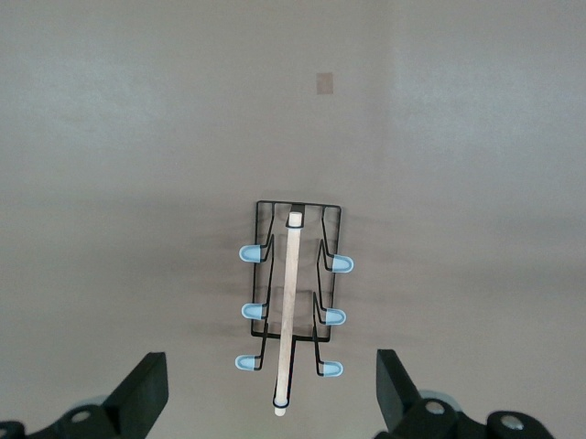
Input: Quick one: depth of the spot at pixel (x=434, y=42) in mm? Digits only.
Output: 492
Input: How far away does the spot at pixel (x=457, y=187) sit from the point where this was shot in mm? Digits only.
Output: 533
Input: distance camera the spot at pixel (x=461, y=237)
Give it in mm. Digits only.
Output: 549
Input: Estimate the camera's range to the spot at pixel (x=425, y=225). Give it in mm. Digits only.
Output: 547
Input: How far does the camera sit from the spot at pixel (x=518, y=59) in mm? Digits only.
Output: 491
